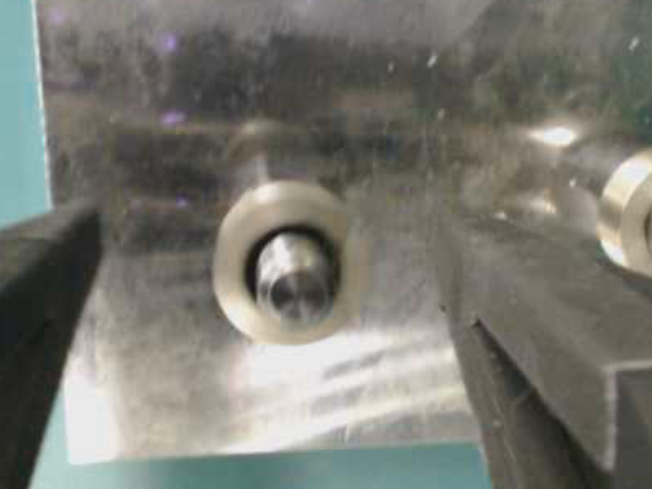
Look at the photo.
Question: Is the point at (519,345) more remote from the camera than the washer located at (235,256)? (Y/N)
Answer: N

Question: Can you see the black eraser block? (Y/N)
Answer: N

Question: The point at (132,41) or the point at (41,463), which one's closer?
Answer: point at (132,41)

